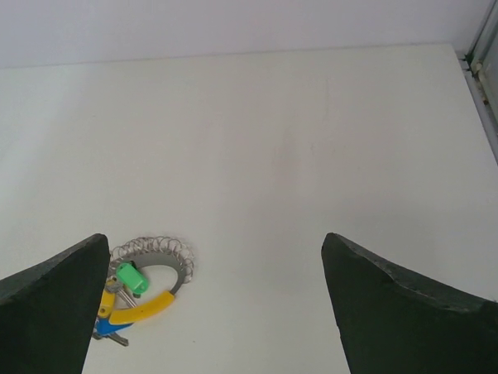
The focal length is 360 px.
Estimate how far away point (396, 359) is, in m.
0.088
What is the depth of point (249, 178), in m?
0.529
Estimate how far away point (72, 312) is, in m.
0.110
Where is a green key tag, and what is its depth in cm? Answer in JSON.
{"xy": [131, 277], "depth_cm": 45.5}
